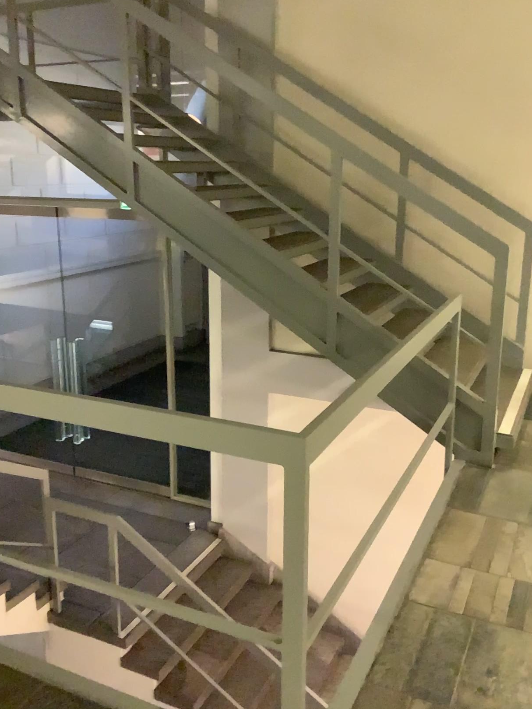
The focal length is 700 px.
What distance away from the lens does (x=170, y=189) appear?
4.08 metres

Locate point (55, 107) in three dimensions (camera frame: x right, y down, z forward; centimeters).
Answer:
(-132, -155, 428)

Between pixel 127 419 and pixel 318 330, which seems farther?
pixel 318 330

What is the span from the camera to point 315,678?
6.23 ft

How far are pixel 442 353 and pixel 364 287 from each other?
1091 mm

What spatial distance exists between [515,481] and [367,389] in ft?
5.66

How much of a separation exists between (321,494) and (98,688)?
0.94 m

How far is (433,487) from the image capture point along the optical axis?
9.55 ft

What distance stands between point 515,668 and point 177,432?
4.28ft

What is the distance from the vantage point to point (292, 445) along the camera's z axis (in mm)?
1642

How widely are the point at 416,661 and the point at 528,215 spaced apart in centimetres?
332

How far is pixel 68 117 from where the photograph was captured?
4.24 metres

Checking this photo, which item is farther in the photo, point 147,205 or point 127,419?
point 147,205

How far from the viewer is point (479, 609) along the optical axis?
2.46 m

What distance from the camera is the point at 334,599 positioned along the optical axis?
6.72ft

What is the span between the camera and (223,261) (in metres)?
4.04

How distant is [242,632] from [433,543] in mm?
1277

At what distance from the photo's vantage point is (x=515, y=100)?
15.1ft

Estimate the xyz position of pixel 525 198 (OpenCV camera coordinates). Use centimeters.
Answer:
(173, -104, 465)

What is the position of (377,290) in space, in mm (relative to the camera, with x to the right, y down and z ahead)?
(710, -406, 4447)
